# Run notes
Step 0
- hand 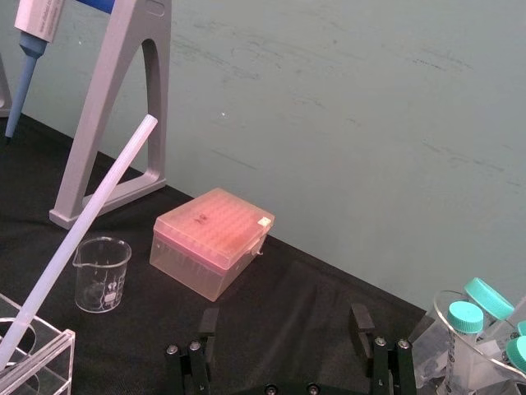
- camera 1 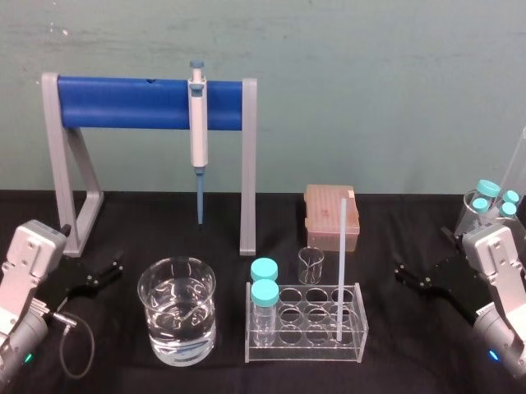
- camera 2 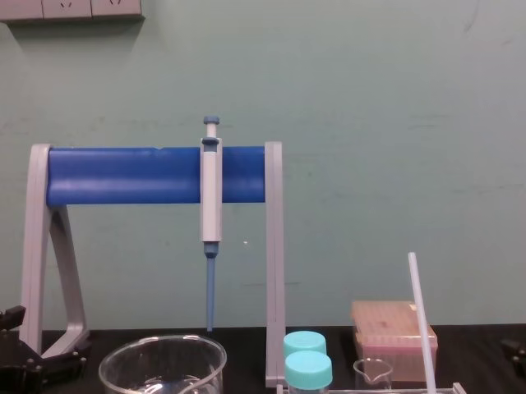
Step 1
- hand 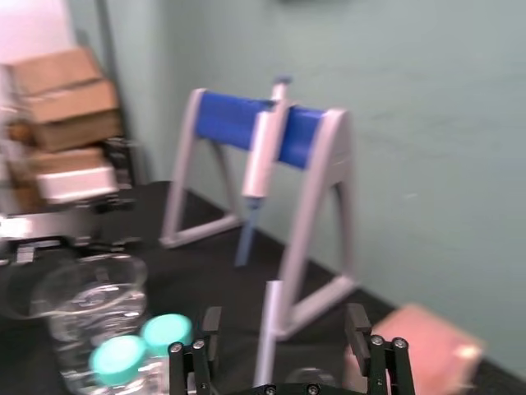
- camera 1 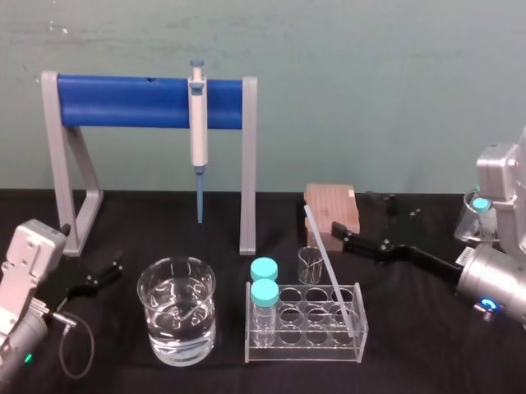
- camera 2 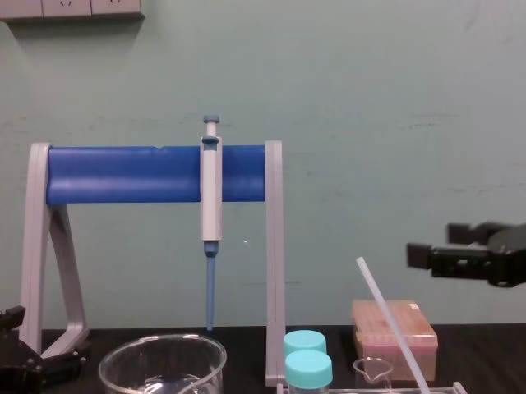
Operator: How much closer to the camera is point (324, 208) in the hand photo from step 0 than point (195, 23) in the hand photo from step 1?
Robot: 380 mm
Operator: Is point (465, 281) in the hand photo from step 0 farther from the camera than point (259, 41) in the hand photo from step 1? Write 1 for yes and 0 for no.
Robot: 0
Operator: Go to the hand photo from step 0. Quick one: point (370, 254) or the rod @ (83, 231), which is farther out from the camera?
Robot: point (370, 254)
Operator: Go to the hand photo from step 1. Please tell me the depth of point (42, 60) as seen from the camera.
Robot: 1455 mm
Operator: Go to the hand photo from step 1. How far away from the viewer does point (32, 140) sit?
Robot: 1799 mm
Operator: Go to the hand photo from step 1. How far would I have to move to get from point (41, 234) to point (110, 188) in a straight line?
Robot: 1373 mm
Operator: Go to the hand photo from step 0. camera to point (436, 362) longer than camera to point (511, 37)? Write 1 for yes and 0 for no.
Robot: 0
